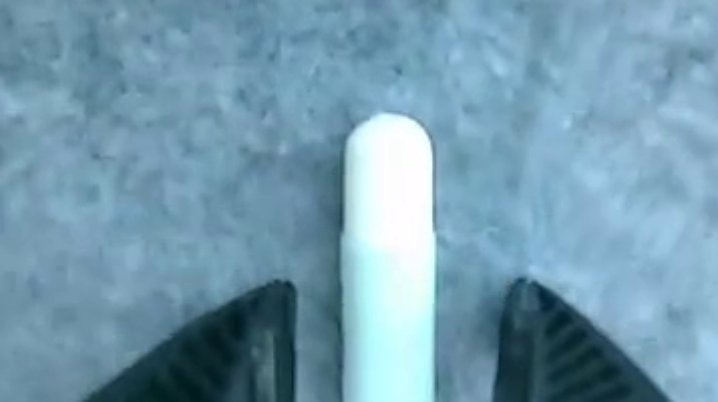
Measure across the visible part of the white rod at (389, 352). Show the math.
Real size ≈ 1.2 cm
Edge pixels: (343, 353), (434, 352)
Size in pixels = √((434 - 343)² + (353 - 352)²) = 91 px
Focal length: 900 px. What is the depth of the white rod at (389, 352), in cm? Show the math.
Distance = focal length × real size / size in pixels = 900 × 1.2 / 91 = 11.9 cm
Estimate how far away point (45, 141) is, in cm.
12.3
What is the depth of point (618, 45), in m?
0.12
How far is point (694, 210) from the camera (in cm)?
12.5
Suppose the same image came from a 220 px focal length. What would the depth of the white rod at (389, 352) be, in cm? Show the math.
Distance = focal length × real size / size in pixels = 220 × 1.2 / 91 = 2.9 cm
